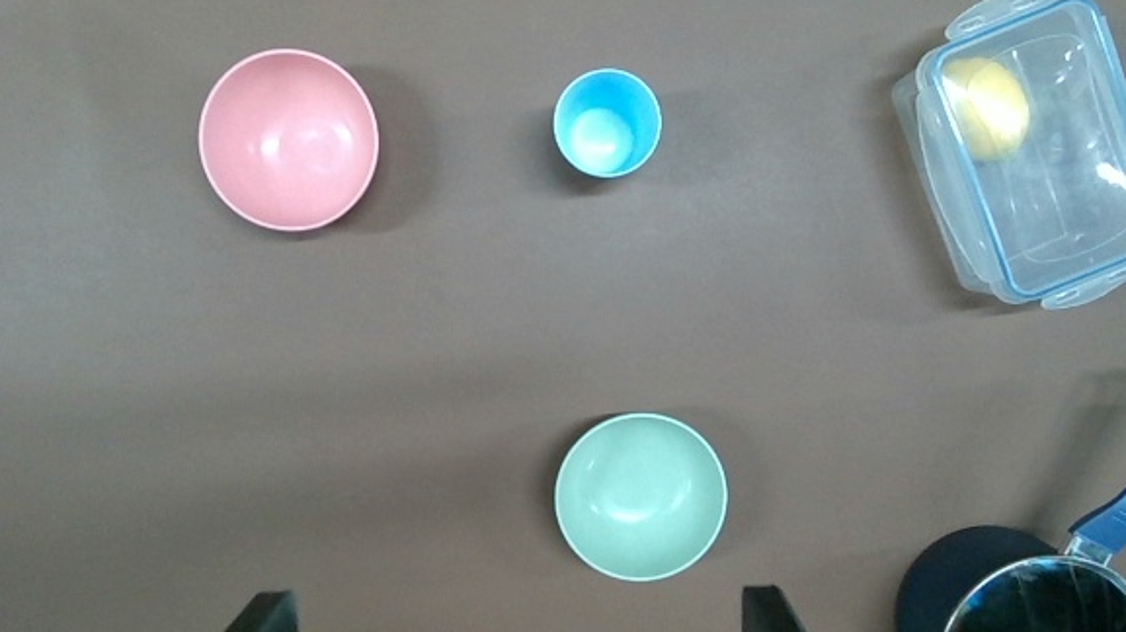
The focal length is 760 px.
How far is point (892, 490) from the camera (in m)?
0.63
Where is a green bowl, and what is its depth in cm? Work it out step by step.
Location: (643, 486)
Endpoints: (555, 497), (726, 497)
Span in pixels = 726 - 555 = 171 px
Real span ≈ 13.7 cm
Depth = focal length × real span / span in pixels = 760 × 13.7 / 171 = 60.9 cm
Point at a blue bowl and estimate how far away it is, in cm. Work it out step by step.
Location: (609, 119)
Endpoints: (607, 69), (607, 176)
Span in pixels = 176 - 69 = 107 px
Real span ≈ 8.4 cm
Depth = focal length × real span / span in pixels = 760 × 8.4 / 107 = 59.7 cm
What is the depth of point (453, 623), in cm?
64.3
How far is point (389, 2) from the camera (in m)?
0.60
